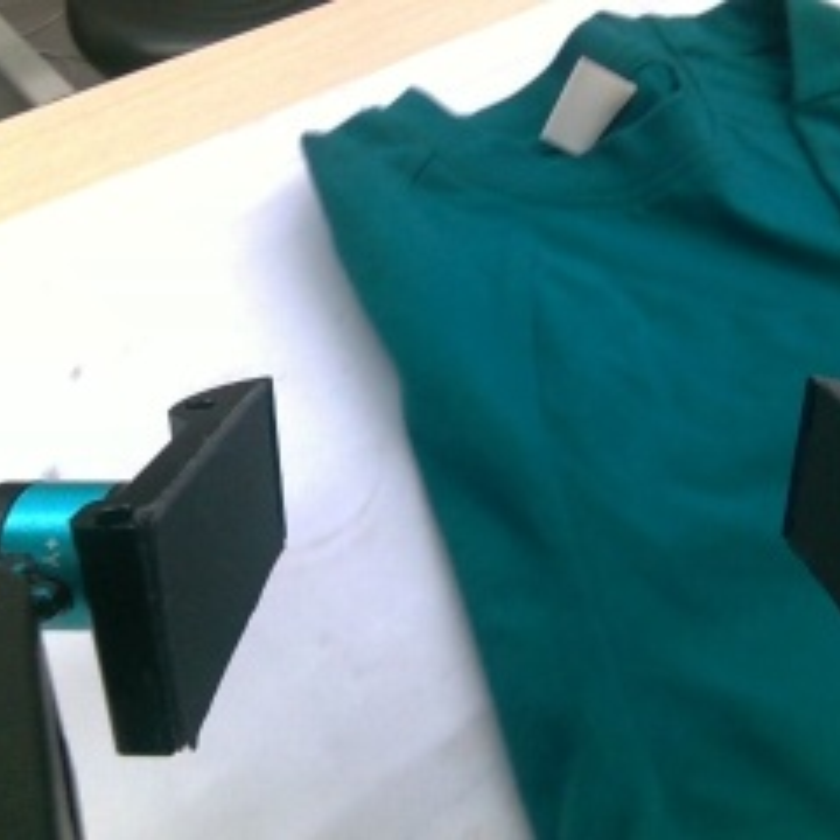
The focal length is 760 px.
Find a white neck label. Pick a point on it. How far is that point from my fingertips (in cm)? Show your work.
Where the fingertips would meet: at (534, 470), depth: about 11.4 cm
White neck label: at (586, 110), depth: about 23.9 cm
Ahead = object depth - fingertip depth = 23.9 - 11.4 = 12.5 cm
Right of the fingertips: about 2.7 cm
Down from the fingertips: about -10.5 cm
Straight-line distance = sqrt(ahead^2 + right^2 + down^2) = sqrt(12.5^2 + 2.7^2 + (-10.5)^2) = 16.5 cm
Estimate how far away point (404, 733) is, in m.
0.156
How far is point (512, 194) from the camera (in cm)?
23.6
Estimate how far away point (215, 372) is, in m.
0.202
